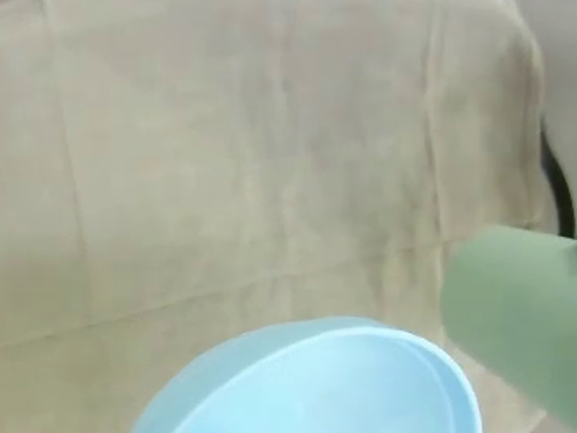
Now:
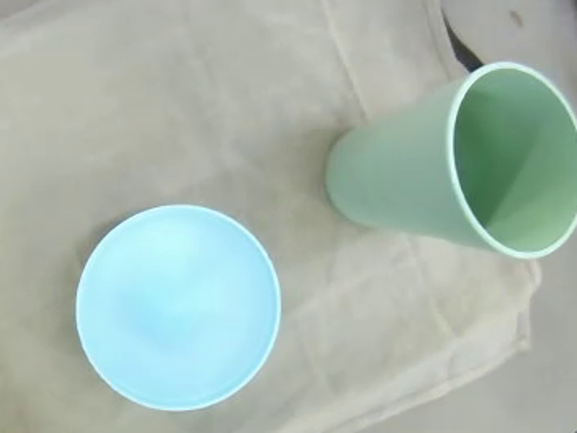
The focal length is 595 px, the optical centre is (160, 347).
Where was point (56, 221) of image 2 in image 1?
[78, 242]
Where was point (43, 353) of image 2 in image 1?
[29, 389]
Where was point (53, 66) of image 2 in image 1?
[118, 56]
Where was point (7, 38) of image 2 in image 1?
[71, 7]
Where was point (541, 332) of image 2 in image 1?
out of view
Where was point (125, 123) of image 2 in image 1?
[184, 146]
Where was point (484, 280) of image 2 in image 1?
[501, 396]
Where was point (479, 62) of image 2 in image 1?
[558, 173]
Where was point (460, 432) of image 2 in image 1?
out of view
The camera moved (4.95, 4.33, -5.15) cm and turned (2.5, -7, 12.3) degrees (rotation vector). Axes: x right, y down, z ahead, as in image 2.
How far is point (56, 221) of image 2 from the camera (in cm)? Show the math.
Same point in image 1: (78, 242)
Lens distortion: small
With the camera's turn undone = (78, 242) rotated by (-2.5, 7, -12.3) degrees = (134, 281)
Disparity in x = 134 - 56 = 78 px
Pixels from centre = 134 - 160 = -26 px
Depth = (focal length * move right - pixels from centre * move ahead) / disparity = (595 * 4.95 - (-26) * (-5.15)) / 78 = (2945.25 - 133.9) / 78 = 2811.35 / 78 = 36.0 cm
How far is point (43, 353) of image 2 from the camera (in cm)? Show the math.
Same point in image 1: (29, 389)
Lens distortion: small
With the camera's turn undone = (29, 389) rotated by (-2.5, 7, -12.3) degrees = (117, 433)
Disparity in y = 433 - 353 = 80 px
Pixels from centre = 433 - 347 = 86 px
Depth = (focal length * move down - pixels from centre * move ahead) / disparity = (595 * 4.33 - 86 * (-5.15)) / 80 = (2576.35 - (-442.9)) / 80 = 3019.25 / 80 = 37.7 cm
